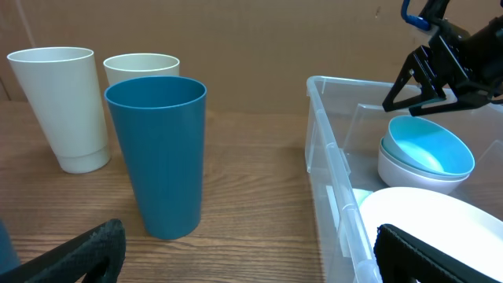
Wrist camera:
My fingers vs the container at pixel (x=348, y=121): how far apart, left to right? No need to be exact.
Something like 0.17 metres right.
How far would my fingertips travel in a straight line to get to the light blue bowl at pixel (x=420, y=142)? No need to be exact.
Approximately 0.43 metres.
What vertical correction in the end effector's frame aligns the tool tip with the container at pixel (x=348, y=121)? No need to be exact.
Go 0.09 metres down.
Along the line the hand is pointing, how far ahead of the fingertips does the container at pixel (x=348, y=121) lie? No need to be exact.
Close to 0.34 metres.
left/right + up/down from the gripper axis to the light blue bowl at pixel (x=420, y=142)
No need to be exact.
You'd move 0.28 metres right and 0.11 metres down.
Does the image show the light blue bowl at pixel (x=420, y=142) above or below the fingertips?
The light blue bowl at pixel (x=420, y=142) appears above the fingertips in the image.
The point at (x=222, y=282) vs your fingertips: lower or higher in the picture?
In the picture, the point at (x=222, y=282) appears lower than the fingertips.
